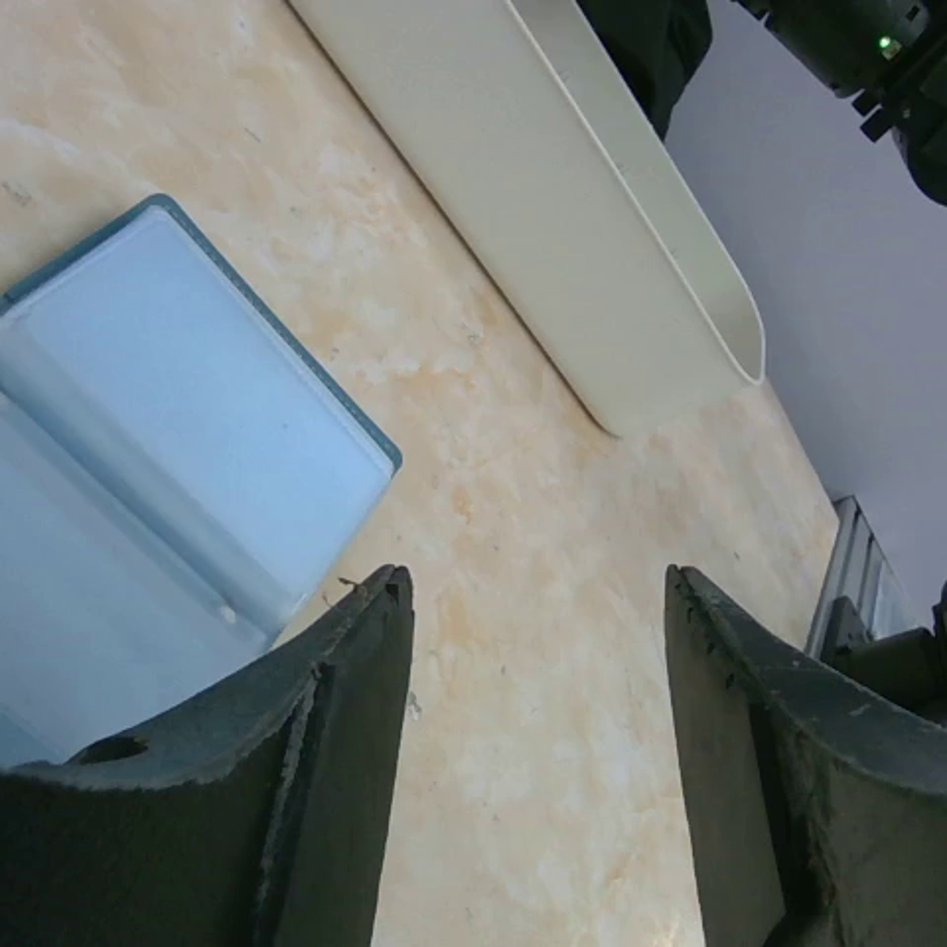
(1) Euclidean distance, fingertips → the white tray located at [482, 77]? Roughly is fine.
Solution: roughly 27 cm
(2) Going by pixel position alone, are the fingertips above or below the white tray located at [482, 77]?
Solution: below
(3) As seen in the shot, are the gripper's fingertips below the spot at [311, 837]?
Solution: no
